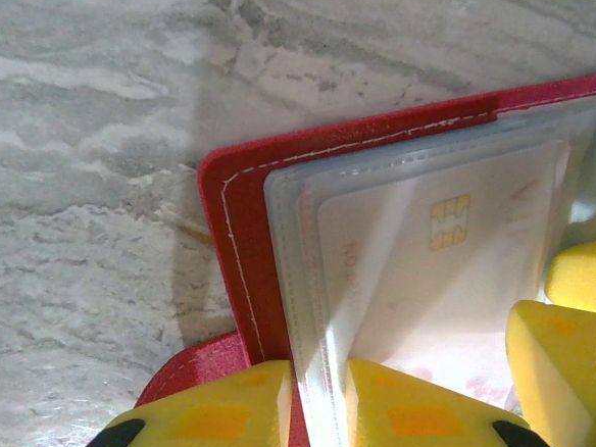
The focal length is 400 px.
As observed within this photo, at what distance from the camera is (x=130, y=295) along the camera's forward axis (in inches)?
3.04

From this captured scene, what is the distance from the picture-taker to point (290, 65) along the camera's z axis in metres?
0.065

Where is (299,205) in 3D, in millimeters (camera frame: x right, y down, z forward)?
(0, -3, 71)

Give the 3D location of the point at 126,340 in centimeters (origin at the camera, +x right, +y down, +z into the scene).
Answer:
(-3.5, 2.4, 8.2)

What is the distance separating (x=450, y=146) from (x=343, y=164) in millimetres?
21

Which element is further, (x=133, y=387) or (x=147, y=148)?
(x=133, y=387)

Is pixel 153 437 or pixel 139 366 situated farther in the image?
pixel 139 366

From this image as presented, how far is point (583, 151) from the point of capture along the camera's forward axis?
0.085 m

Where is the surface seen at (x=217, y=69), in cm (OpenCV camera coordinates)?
(-1.2, -2.4, 6.3)

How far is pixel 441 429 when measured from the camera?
6.1cm

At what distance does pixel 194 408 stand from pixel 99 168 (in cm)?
4.3

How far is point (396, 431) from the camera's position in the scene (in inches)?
2.33

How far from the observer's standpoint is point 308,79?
0.220ft

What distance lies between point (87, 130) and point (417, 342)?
81 millimetres

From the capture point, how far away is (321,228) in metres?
0.074

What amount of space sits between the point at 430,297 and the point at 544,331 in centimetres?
2.3

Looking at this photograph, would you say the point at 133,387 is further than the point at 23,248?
Yes

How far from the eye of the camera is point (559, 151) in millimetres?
81

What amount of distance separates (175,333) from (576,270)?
3.71 inches

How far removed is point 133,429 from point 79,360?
28 mm

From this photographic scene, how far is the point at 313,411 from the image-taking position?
0.097 meters
